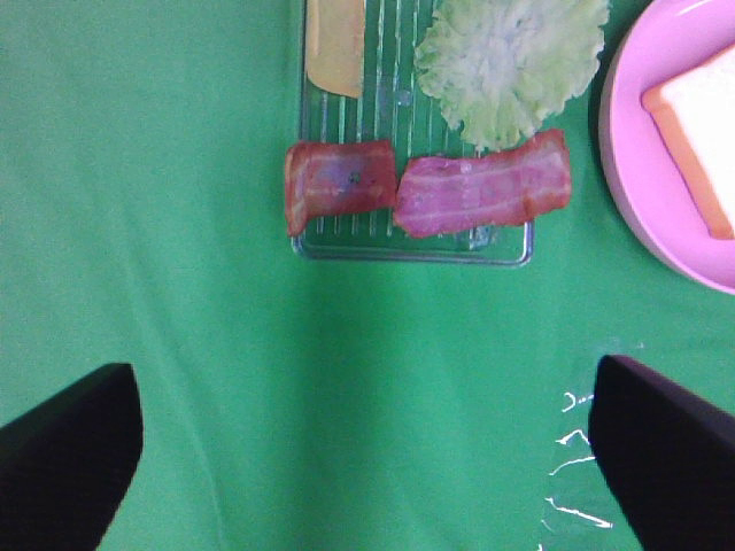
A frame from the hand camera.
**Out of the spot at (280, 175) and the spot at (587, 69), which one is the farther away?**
The spot at (280, 175).

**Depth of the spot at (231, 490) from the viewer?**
About 33.8 centimetres.

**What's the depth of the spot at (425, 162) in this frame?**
About 35.1 centimetres.

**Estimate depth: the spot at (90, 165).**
About 32.4 centimetres.

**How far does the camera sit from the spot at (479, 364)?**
About 36.3 centimetres.

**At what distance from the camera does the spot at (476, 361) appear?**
About 36.3 centimetres.

